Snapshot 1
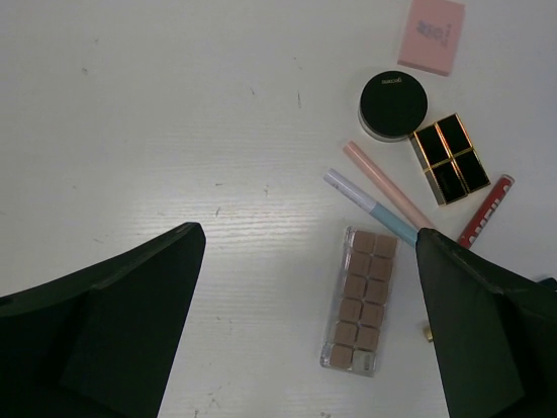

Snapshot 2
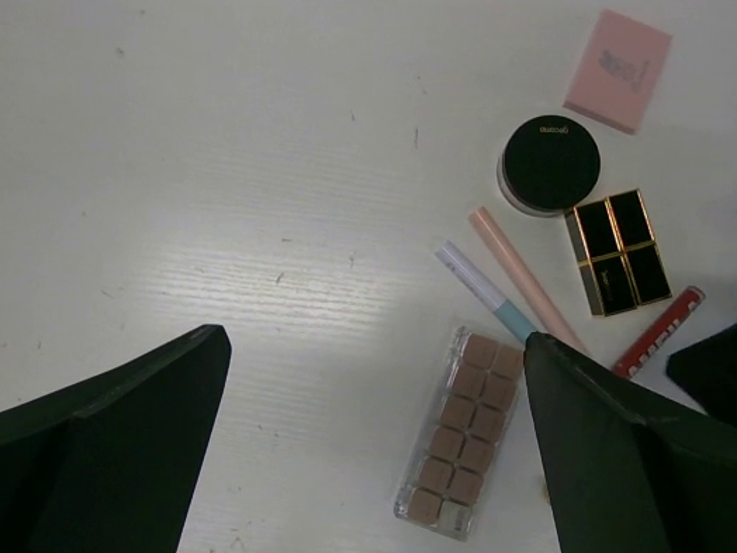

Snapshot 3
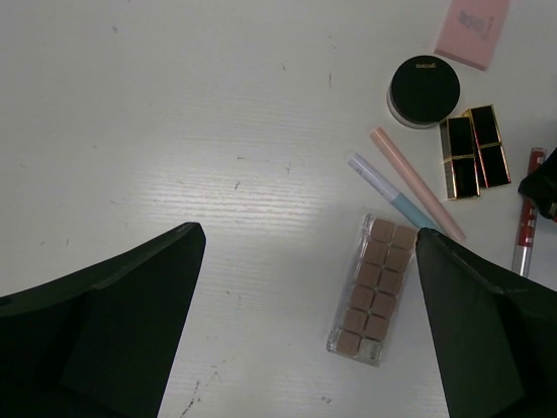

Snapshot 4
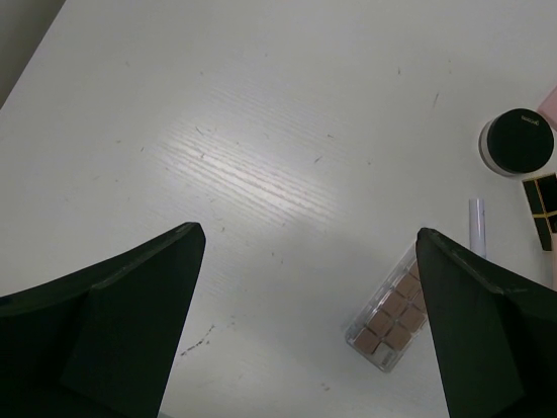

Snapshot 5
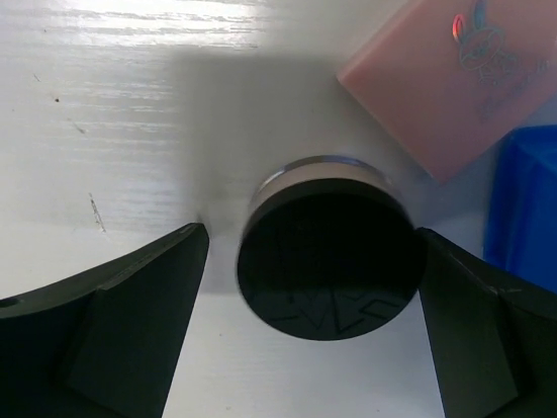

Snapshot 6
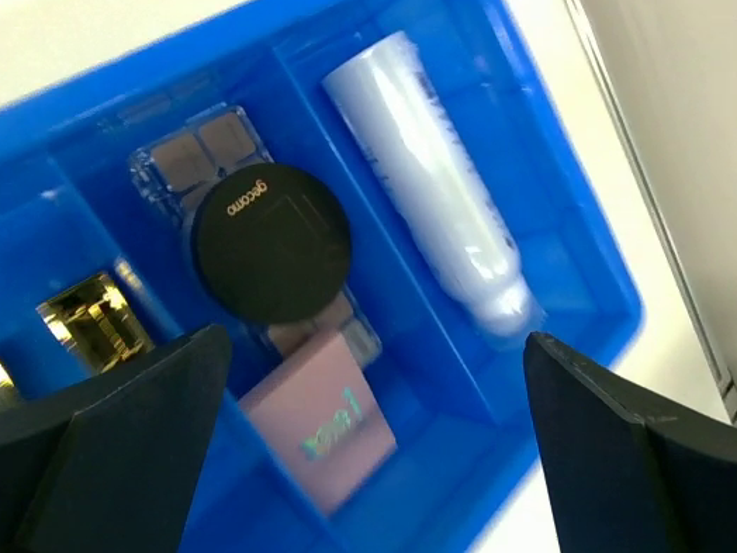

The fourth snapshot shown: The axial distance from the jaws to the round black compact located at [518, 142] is nineteen centimetres.
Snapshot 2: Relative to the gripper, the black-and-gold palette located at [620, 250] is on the right.
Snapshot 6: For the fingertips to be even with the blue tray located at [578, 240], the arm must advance ten centimetres.
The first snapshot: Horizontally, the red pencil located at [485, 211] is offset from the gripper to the right.
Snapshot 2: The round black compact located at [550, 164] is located twenty-five centimetres from the end effector's fingertips.
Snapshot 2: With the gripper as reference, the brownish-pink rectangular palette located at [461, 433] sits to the right.
